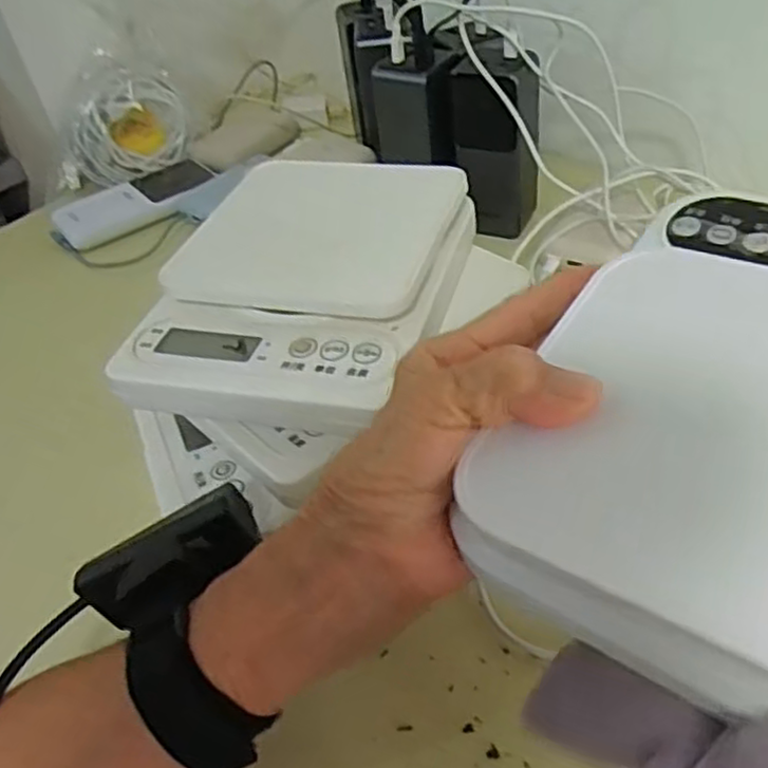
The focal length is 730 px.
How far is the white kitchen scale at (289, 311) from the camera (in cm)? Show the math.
Edges: (114, 390), (464, 176)
Actual span ~ 20.1 cm
Span in pixels = sqrt((464 - 114)**2 + (390 - 176)**2) = 410 px
Distance from the camera = focal length * actual span / span in pixels = 730 * 20.1 / 410 = 35.8 cm
